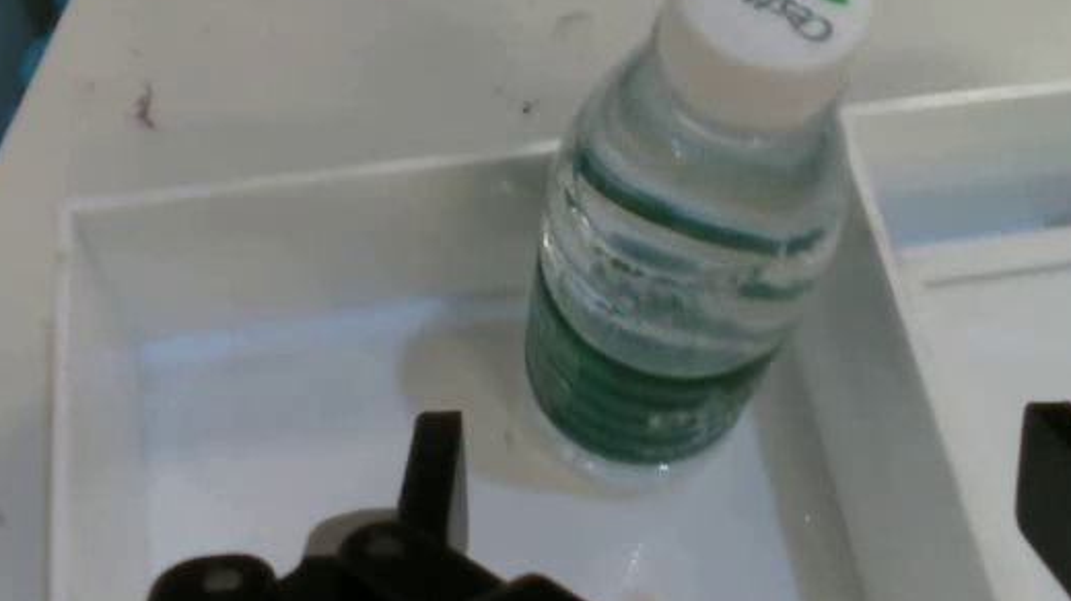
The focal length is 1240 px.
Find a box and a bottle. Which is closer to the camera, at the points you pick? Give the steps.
Box: pixel (95, 416), depth ≈ 29.4 cm
Bottle: pixel (682, 295), depth ≈ 24.2 cm
Compare the depths: 24.2 < 29.4
Closer: bottle
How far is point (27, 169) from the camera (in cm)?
39.3
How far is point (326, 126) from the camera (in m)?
0.40
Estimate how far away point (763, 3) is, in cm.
19.3
